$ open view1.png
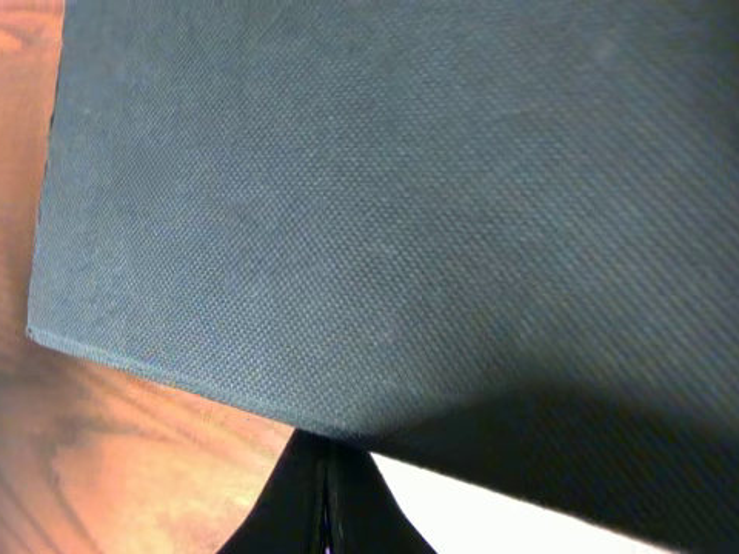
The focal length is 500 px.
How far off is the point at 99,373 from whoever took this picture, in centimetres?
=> 21.8
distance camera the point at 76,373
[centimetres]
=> 22.5
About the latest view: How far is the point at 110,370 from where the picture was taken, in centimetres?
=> 21.5
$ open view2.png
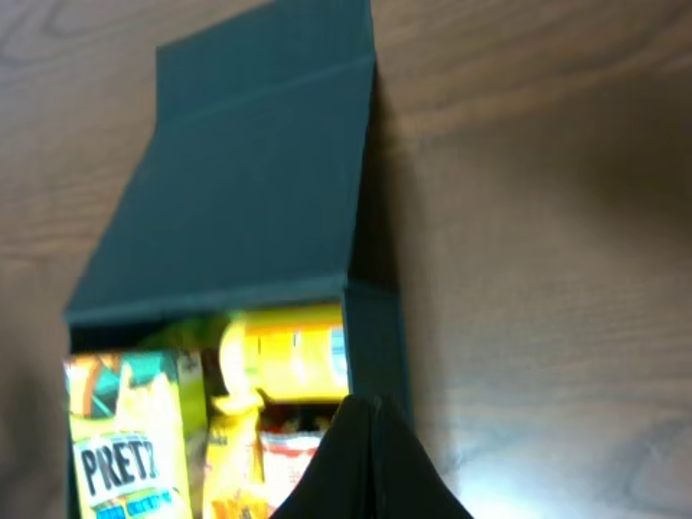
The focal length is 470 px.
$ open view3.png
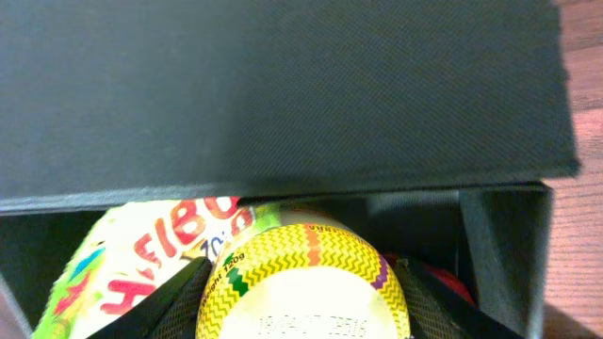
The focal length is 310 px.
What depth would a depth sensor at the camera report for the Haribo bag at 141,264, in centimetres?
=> 15.0
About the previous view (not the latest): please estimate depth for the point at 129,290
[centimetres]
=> 28.2
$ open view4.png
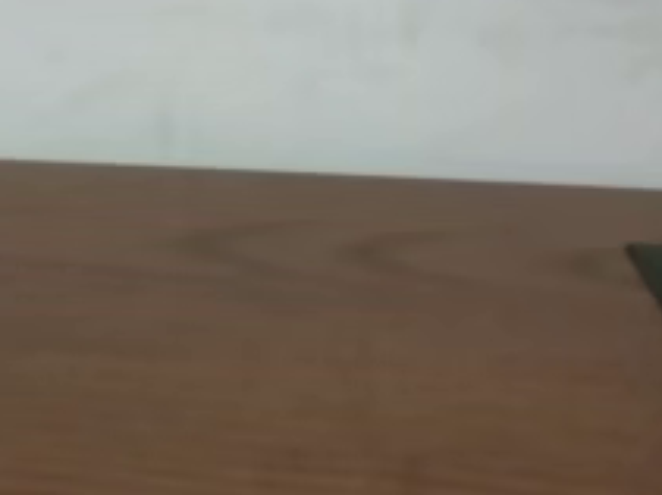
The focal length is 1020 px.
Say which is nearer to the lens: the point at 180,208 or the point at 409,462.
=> point at 409,462
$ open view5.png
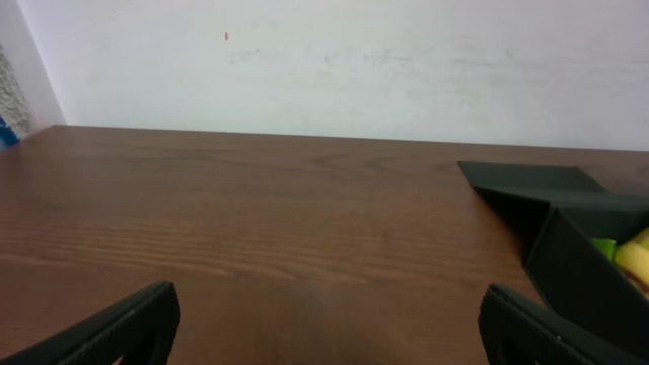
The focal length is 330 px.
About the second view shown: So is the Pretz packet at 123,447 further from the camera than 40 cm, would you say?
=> no
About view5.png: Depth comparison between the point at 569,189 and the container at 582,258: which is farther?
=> point at 569,189
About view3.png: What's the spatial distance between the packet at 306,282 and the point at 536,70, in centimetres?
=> 6.8
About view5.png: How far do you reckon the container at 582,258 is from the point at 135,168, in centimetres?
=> 54.7
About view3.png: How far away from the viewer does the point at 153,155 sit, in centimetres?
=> 8.9
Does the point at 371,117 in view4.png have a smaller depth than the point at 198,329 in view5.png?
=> no
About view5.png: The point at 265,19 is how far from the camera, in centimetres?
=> 51.3
